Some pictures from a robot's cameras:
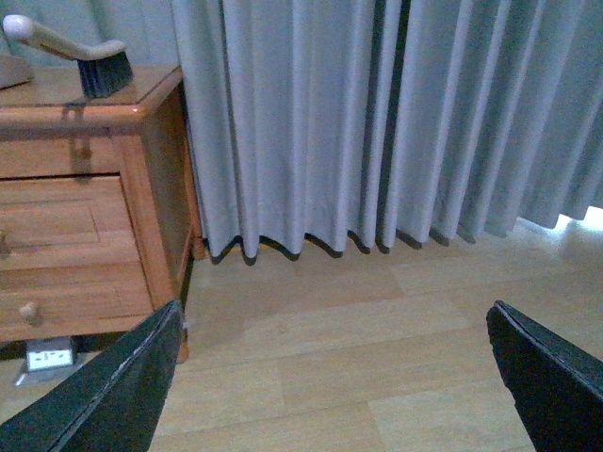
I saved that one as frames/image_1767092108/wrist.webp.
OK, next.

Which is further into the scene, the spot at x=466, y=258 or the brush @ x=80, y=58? the spot at x=466, y=258
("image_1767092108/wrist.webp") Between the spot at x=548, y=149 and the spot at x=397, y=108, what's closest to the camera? the spot at x=397, y=108
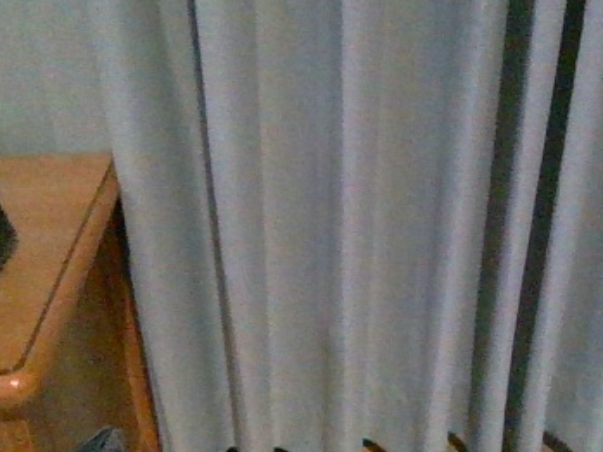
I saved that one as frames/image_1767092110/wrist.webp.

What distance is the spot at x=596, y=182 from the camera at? 818 mm
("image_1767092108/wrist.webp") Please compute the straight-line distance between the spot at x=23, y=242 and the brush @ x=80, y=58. 282 mm
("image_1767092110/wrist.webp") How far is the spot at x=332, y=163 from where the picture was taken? 764 mm
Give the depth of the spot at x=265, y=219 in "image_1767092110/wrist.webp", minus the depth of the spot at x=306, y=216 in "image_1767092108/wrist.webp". -170 mm
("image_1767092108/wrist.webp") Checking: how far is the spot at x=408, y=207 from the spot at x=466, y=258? 264 mm
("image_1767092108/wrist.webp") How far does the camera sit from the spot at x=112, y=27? 764 mm
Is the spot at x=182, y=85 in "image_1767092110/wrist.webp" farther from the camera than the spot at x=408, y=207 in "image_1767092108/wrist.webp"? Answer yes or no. no
